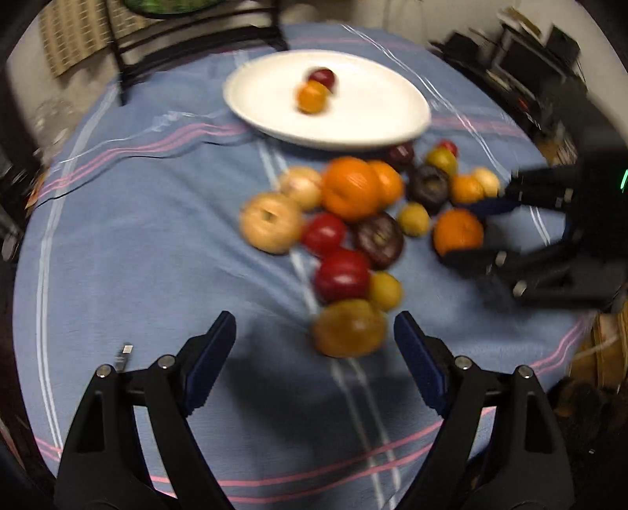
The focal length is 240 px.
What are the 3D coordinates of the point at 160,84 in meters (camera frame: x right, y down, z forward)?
(-0.286, -0.308, 0.303)

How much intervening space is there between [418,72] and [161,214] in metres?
0.497

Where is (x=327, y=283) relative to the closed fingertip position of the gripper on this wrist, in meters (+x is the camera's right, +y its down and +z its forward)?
(0.008, -0.014, 0.015)

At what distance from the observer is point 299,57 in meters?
0.294

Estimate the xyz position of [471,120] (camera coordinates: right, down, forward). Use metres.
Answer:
(0.264, -0.215, 0.297)

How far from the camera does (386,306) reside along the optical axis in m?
0.155

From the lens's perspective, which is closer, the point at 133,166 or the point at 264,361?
the point at 264,361

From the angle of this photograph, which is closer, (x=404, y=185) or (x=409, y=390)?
(x=409, y=390)

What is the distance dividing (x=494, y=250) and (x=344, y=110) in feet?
0.764

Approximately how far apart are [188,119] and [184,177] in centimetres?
10.2

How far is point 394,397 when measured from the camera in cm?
13.4

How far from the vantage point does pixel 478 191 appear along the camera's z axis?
0.190 m

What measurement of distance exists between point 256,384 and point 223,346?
0.060 meters

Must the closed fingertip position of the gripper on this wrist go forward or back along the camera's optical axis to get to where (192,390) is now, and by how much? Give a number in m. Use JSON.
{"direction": "back", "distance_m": 0.069}

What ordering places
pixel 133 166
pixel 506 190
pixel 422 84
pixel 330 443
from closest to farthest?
pixel 330 443
pixel 506 190
pixel 133 166
pixel 422 84

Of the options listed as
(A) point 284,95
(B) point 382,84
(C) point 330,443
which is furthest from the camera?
(B) point 382,84

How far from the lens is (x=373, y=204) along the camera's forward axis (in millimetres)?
166

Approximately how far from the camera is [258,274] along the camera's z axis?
16.8cm

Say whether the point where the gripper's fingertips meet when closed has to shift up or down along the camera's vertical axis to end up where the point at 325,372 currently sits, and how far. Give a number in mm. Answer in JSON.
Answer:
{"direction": "down", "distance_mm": 45}

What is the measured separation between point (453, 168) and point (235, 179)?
213 mm

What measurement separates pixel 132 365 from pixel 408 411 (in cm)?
20.3

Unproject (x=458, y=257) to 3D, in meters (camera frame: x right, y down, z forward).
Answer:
(0.107, 0.006, 0.157)

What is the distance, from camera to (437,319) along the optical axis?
16.1cm

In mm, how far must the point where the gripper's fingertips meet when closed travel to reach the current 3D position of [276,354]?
43

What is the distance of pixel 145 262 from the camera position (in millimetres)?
164

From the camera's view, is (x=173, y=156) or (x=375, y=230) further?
(x=173, y=156)

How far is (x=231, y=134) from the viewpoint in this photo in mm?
237
